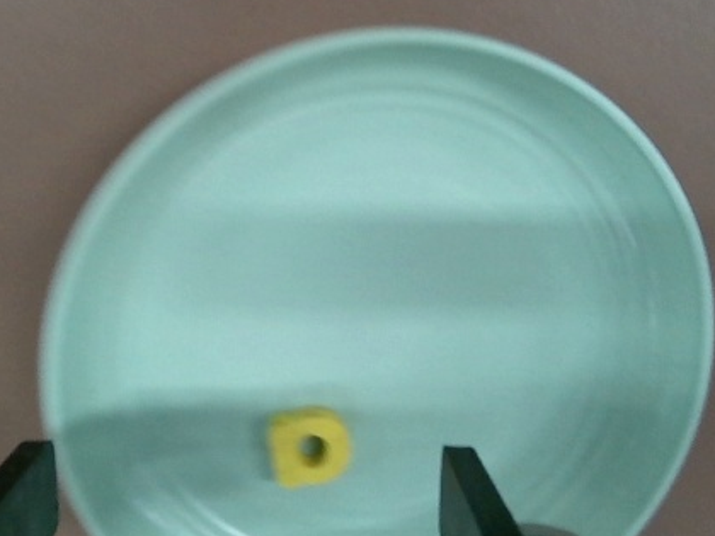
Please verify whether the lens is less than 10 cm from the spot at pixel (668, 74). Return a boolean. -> false
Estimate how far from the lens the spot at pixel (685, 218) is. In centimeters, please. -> 20.1 cm
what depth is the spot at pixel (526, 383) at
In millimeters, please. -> 230 mm
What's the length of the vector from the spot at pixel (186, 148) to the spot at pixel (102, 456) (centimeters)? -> 9.6 cm
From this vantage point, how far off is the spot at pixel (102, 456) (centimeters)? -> 19.5 cm
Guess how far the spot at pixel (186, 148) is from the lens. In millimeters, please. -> 177 mm
